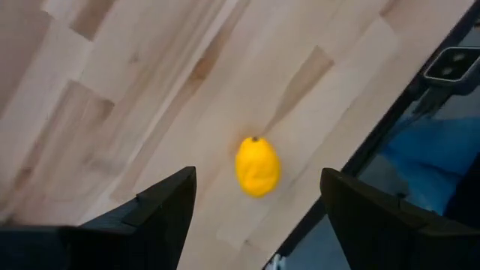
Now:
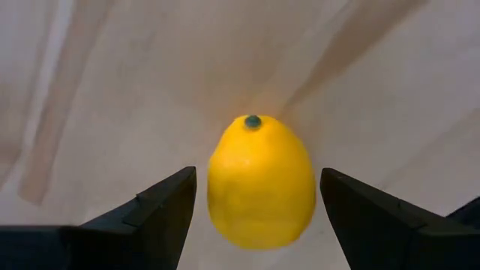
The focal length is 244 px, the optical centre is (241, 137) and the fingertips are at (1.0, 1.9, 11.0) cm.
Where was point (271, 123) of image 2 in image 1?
[261, 139]
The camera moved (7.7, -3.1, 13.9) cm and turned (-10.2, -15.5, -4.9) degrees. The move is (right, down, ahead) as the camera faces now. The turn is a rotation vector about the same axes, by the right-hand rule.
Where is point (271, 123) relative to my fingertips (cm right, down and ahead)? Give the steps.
Match in image 1: (261, 139)
Lens distortion: small
Without the rotation = (261, 139) rotated by (10.2, 15.5, 4.9) degrees = (333, 99)
Parallax in x = 333 - 271 = 62 px
Pixels from centre = 333 - 241 = 92 px
Depth = (focal length * move right - pixels from centre * move ahead) / parallax = (244 * 7.7 - 92 * 13.9) / 62 = (1878.8 - 1278.8) / 62 = 600 / 62 = 9.7 cm
Right of the camera = (x - centre x) * depth / focal length = (271 - 241) * 9.7 / 244 = 1.2 cm
Down from the camera = (y - centre y) * depth / focal length = (123 - 137) * 9.7 / 244 = -0.6 cm
From the fingertips = (right, down, depth) - fingertips = (1.2, -0.6, 9.7) - (1.0, 1.9, 11.0) = (0.2, -2.5, -1.3) cm
Between the fingers? no
